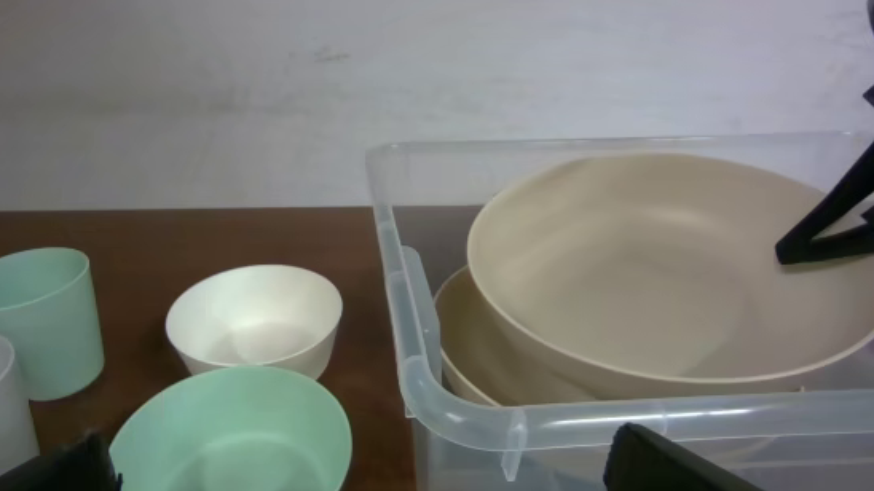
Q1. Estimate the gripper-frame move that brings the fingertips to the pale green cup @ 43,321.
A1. Left: 19.5cm, down: 9.1cm and forward: 19.5cm.

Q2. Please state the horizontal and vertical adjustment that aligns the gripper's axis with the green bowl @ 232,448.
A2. Left: 8.0cm and down: 15.6cm.

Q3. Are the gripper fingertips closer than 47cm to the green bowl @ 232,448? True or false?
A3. True.

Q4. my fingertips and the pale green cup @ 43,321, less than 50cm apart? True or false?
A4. True.

